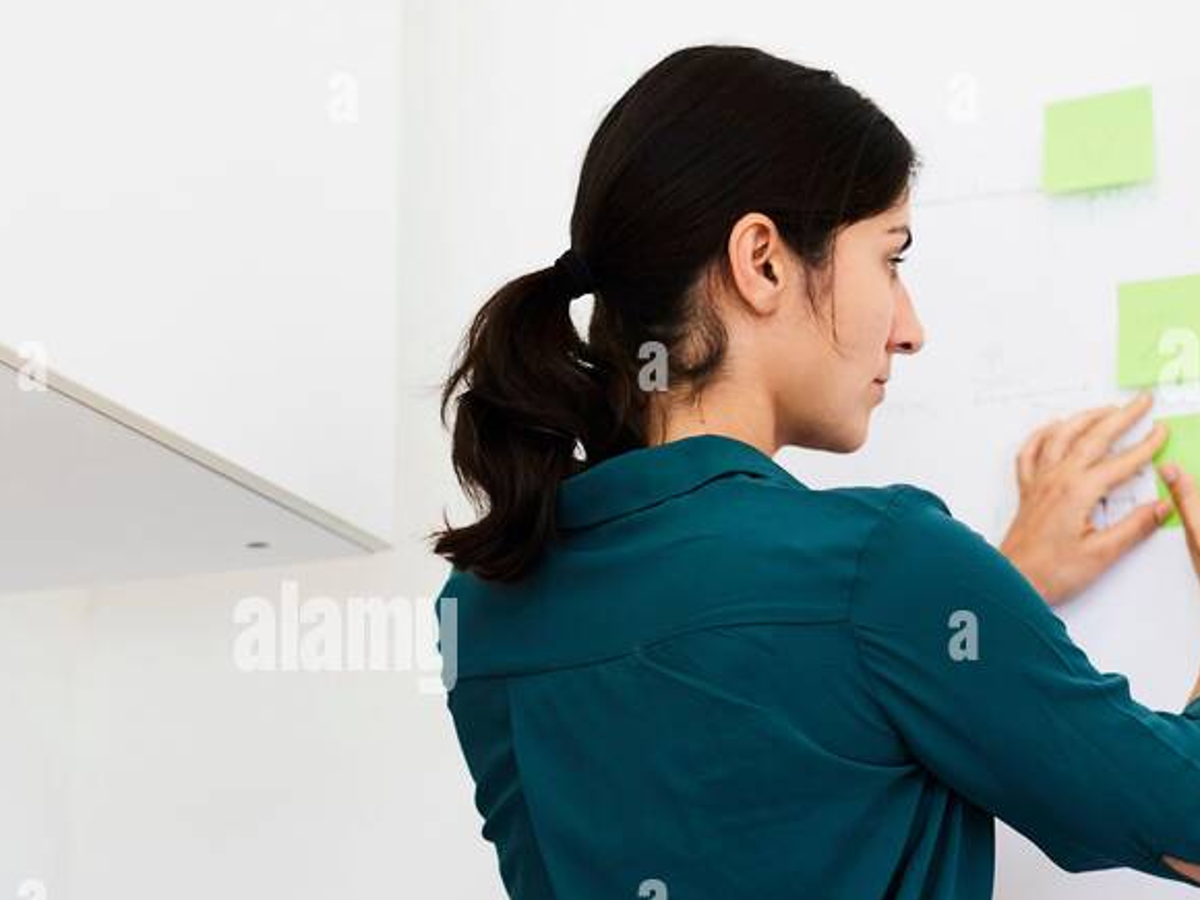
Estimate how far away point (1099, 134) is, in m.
2.062
